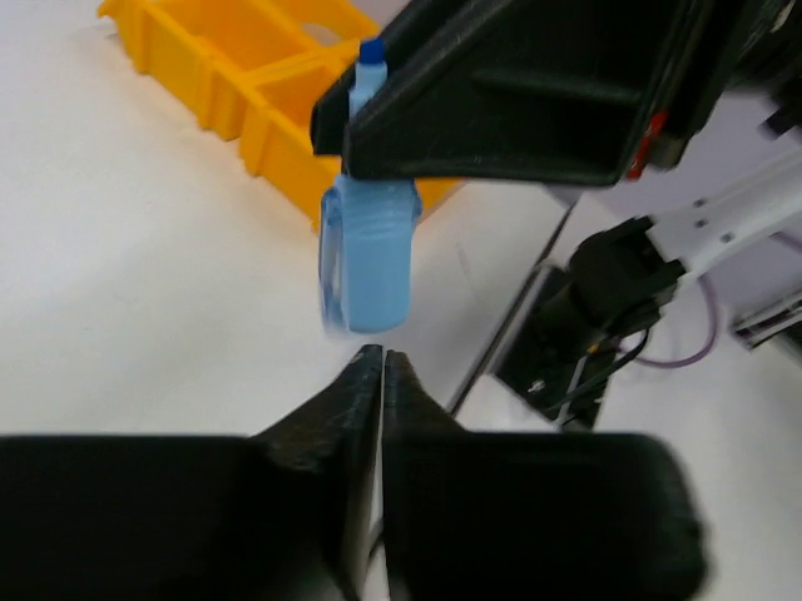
How much further along its pointing direction must the tool tip go to reach the level of the blue marker seen at column 369, row 218? Measure in centimetres. Just the number. Answer: 1.4
From the jaws, how far left or right is the blue marker seen at column 369, row 218? Measure in centimetres. Just the number. Count left as positive. Answer: +0.2
